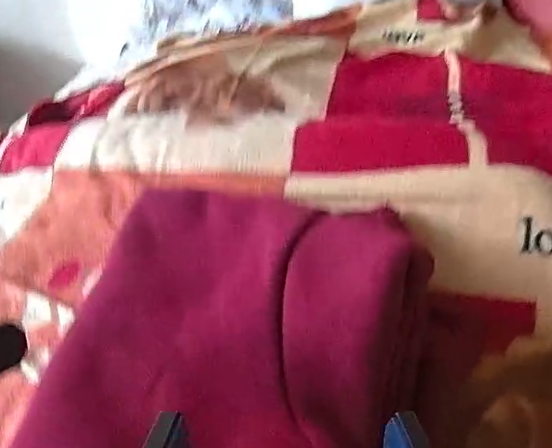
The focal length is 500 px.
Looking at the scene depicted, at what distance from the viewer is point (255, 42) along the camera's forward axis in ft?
1.895

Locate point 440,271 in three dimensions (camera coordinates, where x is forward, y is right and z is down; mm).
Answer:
(281, 96, 26)

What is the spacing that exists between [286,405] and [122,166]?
323 millimetres

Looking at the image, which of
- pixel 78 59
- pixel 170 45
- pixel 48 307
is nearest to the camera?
pixel 48 307

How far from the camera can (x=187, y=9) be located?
1019mm

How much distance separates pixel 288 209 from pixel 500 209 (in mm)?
134

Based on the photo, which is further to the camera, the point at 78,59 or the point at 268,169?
the point at 78,59

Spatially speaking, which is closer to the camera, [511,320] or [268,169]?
[511,320]

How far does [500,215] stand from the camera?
0.953ft

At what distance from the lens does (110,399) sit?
0.685 ft

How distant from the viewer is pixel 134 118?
48.9 centimetres

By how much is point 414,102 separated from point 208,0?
0.672 meters

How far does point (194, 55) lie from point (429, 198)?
1.239 ft

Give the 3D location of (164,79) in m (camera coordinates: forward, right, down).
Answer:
(0.562, -0.129, -0.173)

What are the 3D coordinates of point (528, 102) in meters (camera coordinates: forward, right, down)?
(0.443, 0.248, -0.128)

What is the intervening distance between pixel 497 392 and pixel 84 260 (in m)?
0.323

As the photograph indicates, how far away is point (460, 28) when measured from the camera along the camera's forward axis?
21.66 inches

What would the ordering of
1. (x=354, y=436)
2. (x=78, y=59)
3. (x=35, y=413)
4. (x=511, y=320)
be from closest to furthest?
(x=354, y=436), (x=35, y=413), (x=511, y=320), (x=78, y=59)

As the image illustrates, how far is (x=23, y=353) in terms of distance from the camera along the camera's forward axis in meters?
0.165

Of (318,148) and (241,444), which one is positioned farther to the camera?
(318,148)

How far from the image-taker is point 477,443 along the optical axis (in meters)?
0.204

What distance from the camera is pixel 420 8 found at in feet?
1.996

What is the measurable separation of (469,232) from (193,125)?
26.6cm
